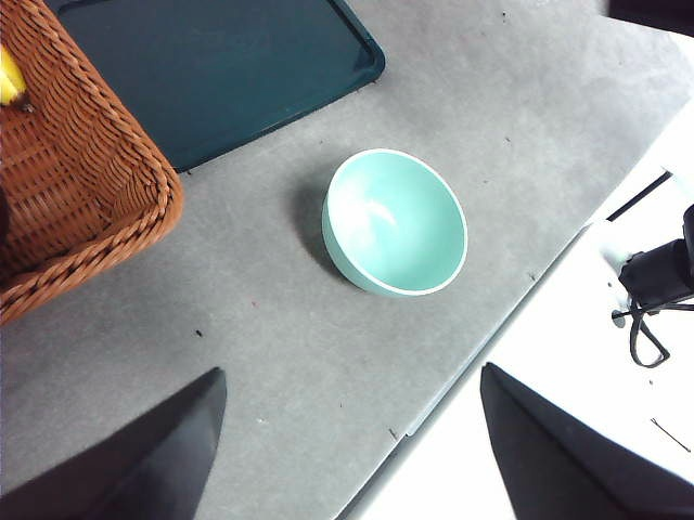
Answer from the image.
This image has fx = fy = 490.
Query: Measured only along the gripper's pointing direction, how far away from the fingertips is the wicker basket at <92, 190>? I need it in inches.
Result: Still 8.5 in.
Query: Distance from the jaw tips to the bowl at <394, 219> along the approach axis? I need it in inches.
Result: 12.4 in in the pointing direction.
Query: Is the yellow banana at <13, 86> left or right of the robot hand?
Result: I'm going with left.
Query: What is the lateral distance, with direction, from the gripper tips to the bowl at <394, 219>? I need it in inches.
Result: My estimate is 1.3 in right.
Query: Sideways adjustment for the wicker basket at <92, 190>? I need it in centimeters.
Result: Around 17.3 cm left.
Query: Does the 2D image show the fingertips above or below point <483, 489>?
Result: The fingertips appear above point <483, 489> in the 2D image.
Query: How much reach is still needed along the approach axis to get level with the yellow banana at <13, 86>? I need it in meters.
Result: 0.215 m from the fingertips.
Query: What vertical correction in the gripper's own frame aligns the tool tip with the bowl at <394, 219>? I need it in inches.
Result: You'd move 1.8 in down.
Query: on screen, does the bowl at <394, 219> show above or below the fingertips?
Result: The bowl at <394, 219> appears above the fingertips in the picture.
